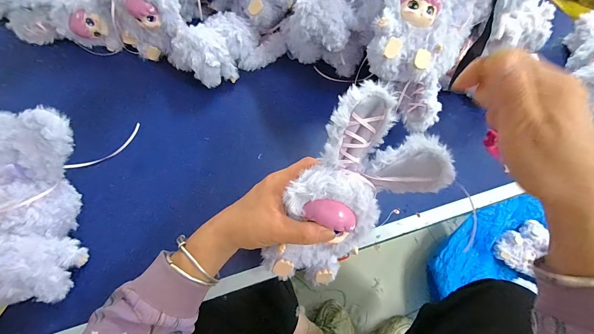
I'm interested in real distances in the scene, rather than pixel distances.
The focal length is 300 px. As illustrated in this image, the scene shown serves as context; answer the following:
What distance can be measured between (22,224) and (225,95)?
0.315m

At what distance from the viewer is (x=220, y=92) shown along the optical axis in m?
0.514

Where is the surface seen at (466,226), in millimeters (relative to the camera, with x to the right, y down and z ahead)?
(503, 176, 902)

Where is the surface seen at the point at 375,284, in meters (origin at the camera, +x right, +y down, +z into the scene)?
(0.231, 0.349, 0.899)

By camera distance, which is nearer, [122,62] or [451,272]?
[122,62]

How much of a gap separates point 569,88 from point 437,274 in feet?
2.468

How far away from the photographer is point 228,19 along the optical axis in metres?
0.502

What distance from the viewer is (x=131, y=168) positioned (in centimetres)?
44.8

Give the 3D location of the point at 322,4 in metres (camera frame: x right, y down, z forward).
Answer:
(0.036, -0.229, 0.426)

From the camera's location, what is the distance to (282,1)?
496 millimetres

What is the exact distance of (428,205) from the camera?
1.443ft

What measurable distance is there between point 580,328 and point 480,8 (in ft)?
1.390

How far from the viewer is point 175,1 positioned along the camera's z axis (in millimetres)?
467

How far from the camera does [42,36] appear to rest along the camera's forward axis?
0.530 m

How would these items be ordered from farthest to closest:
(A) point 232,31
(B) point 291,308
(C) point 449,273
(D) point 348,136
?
(C) point 449,273 → (B) point 291,308 → (A) point 232,31 → (D) point 348,136

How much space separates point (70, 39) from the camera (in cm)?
52.6

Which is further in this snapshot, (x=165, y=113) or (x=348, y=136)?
(x=165, y=113)

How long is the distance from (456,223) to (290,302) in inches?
24.48

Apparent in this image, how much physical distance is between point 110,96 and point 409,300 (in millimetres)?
913

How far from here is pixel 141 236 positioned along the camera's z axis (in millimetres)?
417

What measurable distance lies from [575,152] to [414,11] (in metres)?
0.282

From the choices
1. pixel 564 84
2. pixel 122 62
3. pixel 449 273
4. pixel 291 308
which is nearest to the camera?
pixel 564 84
